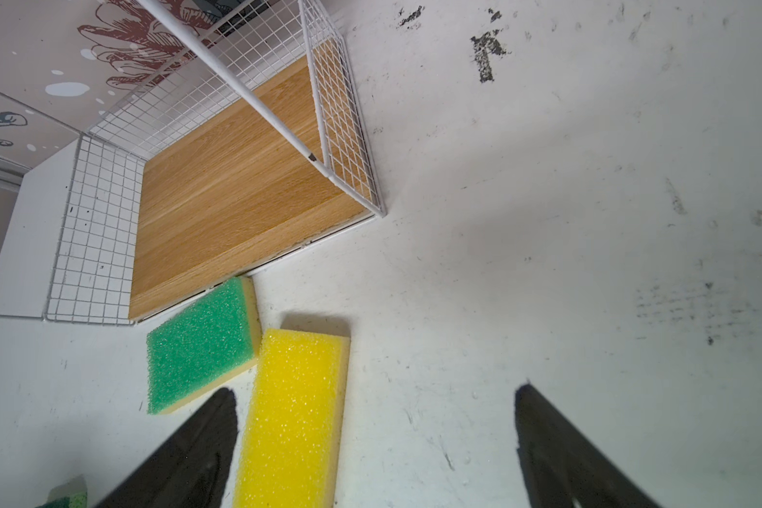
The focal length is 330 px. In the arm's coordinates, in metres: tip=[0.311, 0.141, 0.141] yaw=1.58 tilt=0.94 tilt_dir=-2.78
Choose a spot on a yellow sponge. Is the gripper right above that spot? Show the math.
Yellow sponge: at (287, 473)
Spot straight below the gripper: (461, 379)
Gap right in the image ≈ -0.115 m
Gap up in the image ≈ -0.053 m
Image right, in the arm's axes = (cos(yaw), sin(yaw)) = (cos(1.58), sin(1.58)) = (-0.009, 1.000)
Image up, in the arm's axes = (-sin(yaw), cos(yaw)) = (-1.000, -0.009)
Move = gap right × image right + gap up × image up = -0.115 × (-0.009, 1.000) + (-0.053) × (-1.000, -0.009) = (0.054, -0.115) m
New position = tip + move = (0.311, 0.141) + (0.054, -0.115) = (0.365, 0.026) m
Distance to move = √(0.054² + (-0.115)²) = 0.127 m
Lined up (within 0.02 m)? 0.127 ≥ 0.02, so no
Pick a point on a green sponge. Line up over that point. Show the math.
Green sponge: at (203, 346)
Spot straight below the gripper: (461, 379)
Gap right in the image ≈ -0.211 m
Gap up in the image ≈ 0.022 m
Image right, in the arm's axes = (cos(yaw), sin(yaw)) = (cos(1.58), sin(1.58)) = (-0.009, 1.000)
Image up, in the arm's axes = (-sin(yaw), cos(yaw)) = (-1.000, -0.009)
Move = gap right × image right + gap up × image up = -0.211 × (-0.009, 1.000) + 0.022 × (-1.000, -0.009) = (-0.020, -0.211) m
New position = tip + move = (0.311, 0.141) + (-0.020, -0.211) = (0.291, -0.070) m
Distance to move = √((-0.020)² + (-0.211)²) = 0.212 m
Lined up before the move (within 0.02 m)? 0.212 ≥ 0.02, so no
